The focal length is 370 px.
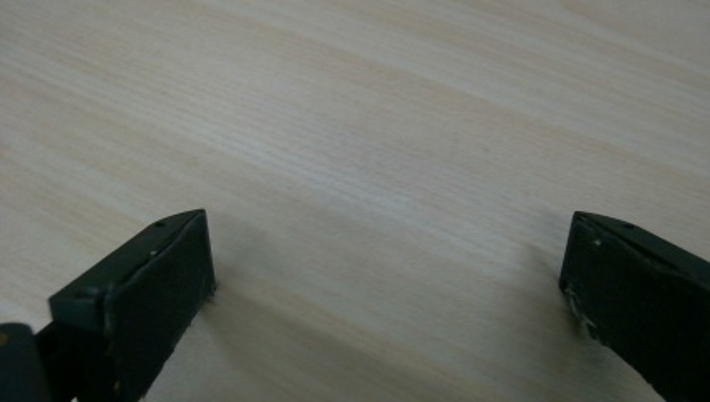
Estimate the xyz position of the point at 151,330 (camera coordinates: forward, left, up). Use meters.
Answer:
(0.062, 0.035, -0.022)

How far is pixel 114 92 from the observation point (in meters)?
0.12

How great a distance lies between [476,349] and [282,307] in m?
0.05

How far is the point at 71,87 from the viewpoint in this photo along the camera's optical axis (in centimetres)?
12.2

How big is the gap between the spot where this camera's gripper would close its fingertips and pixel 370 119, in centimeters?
3.3

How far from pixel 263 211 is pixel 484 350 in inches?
2.77

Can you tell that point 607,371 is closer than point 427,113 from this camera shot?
Yes

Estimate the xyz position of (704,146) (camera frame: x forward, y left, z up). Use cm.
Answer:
(11.5, -11.1, 1.7)

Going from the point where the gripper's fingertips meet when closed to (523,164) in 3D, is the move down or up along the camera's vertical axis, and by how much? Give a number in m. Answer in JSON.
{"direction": "up", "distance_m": 0.018}

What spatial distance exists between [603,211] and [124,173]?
0.473 feet

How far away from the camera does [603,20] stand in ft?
0.44

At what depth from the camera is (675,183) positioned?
110 millimetres

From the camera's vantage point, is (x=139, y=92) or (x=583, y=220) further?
(x=139, y=92)

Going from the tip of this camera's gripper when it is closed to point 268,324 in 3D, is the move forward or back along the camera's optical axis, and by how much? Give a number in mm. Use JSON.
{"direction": "back", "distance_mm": 18}

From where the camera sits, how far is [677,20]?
0.14 metres

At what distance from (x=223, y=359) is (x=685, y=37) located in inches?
7.35

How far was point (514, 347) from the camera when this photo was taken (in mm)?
93

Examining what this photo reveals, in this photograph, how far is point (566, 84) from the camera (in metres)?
0.12

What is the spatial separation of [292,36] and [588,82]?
4.13 inches

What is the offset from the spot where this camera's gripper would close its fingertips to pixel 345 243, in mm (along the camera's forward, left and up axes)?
(-10, 11, -6)

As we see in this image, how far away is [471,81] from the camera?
4.88 inches

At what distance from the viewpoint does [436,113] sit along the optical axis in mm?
119

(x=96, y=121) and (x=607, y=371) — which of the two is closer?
(x=607, y=371)

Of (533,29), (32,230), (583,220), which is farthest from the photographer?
(533,29)

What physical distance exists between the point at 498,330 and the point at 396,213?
1.61 inches

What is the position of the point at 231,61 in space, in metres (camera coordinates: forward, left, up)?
(0.126, 0.043, 0.049)

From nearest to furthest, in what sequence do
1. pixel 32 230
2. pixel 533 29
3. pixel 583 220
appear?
pixel 583 220 < pixel 32 230 < pixel 533 29
